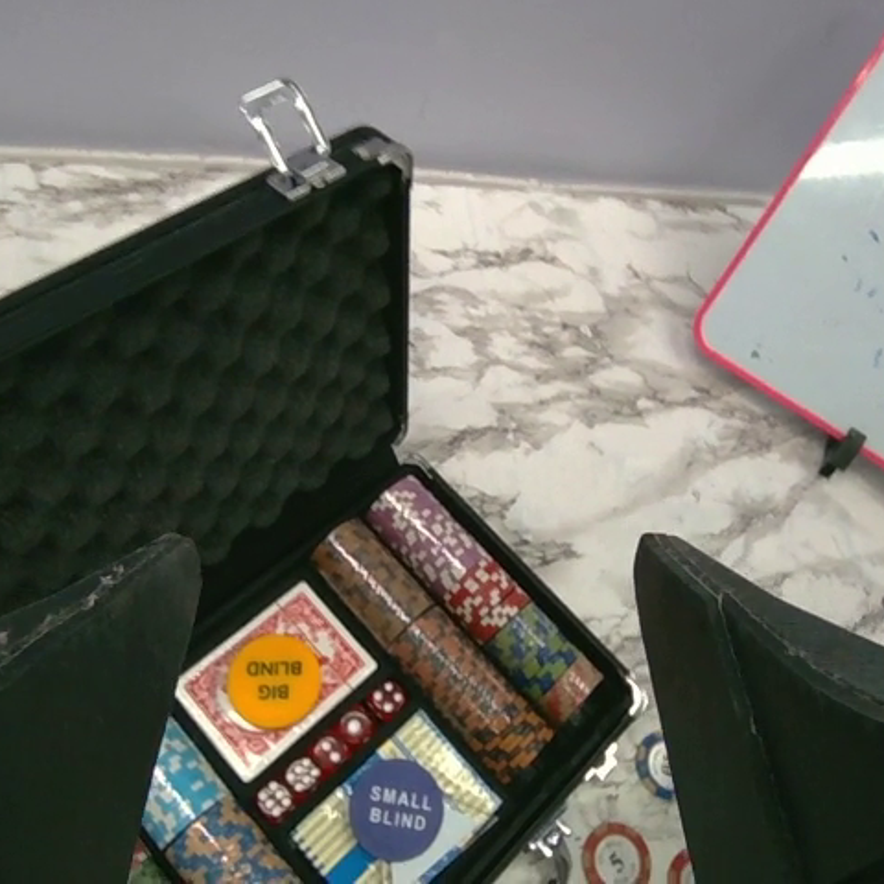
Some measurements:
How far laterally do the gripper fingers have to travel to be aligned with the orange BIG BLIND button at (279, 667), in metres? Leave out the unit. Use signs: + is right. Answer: -0.087
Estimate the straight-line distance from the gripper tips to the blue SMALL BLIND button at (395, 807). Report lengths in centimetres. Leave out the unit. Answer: 29.5
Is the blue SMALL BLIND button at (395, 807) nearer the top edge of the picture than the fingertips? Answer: no
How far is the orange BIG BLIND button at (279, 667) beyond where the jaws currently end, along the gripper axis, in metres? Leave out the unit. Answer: 0.103
